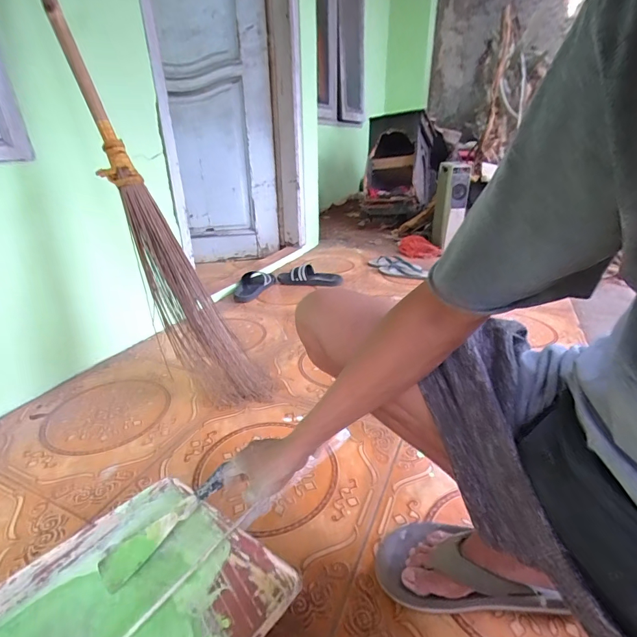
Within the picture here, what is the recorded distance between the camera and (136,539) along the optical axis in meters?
0.517

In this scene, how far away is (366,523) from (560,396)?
0.356 meters

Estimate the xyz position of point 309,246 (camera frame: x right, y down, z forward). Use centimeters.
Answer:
(-5.2, -39.4, 207.3)

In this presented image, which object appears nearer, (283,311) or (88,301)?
(88,301)

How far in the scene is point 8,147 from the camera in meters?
0.786

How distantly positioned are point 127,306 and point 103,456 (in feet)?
1.770

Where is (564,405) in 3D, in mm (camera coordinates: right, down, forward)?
(234, 83, 360)

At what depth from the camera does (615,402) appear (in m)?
0.269

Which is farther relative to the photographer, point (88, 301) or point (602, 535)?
point (88, 301)

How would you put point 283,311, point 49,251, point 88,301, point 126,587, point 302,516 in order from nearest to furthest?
1. point 126,587
2. point 302,516
3. point 49,251
4. point 88,301
5. point 283,311

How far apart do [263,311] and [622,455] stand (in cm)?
115.9

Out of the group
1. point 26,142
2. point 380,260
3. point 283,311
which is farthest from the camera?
point 380,260

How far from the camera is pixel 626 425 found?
25.5 cm

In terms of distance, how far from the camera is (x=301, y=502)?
2.027 feet

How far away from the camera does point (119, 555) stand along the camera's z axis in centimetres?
50.2

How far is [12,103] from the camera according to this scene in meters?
0.799

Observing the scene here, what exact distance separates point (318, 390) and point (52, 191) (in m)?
0.786

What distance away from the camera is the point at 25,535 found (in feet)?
1.871

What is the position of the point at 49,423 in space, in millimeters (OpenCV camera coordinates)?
(-576, 226, 808)

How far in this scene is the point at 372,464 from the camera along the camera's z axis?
26.95 inches

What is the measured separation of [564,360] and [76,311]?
1149mm

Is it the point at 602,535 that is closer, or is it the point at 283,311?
the point at 602,535

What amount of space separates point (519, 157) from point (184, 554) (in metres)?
0.582
